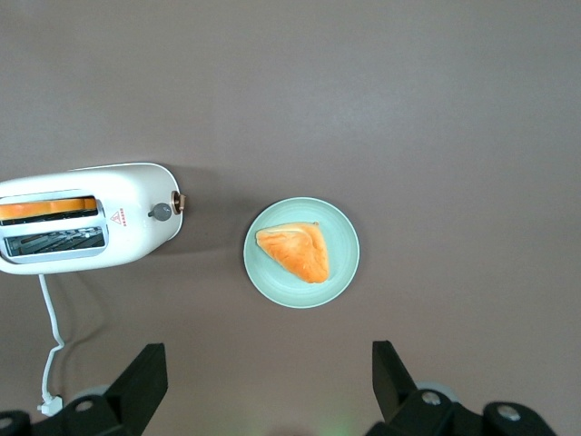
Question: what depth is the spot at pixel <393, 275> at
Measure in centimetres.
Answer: 63.8 centimetres.

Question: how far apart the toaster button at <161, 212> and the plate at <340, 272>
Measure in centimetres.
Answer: 32.4 centimetres.

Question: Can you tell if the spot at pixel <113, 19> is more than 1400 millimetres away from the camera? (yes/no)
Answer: No.

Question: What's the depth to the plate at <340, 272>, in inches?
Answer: 24.6 inches.

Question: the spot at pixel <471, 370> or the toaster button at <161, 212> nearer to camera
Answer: The toaster button at <161, 212>.

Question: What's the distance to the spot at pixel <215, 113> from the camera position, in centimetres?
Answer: 58.0 centimetres.

